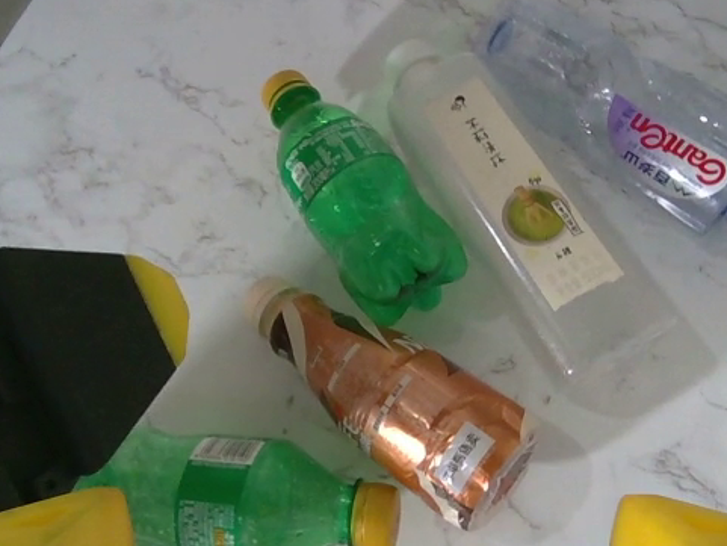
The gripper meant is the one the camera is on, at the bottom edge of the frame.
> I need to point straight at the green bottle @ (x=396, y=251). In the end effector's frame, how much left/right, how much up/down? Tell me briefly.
Move the gripper 0.4 inches right and 1.1 inches down.
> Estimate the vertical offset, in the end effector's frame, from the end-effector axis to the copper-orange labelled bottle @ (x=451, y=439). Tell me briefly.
It's 3.3 inches down.
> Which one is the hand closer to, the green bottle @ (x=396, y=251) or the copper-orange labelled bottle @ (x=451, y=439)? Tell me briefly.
I'd say the copper-orange labelled bottle.
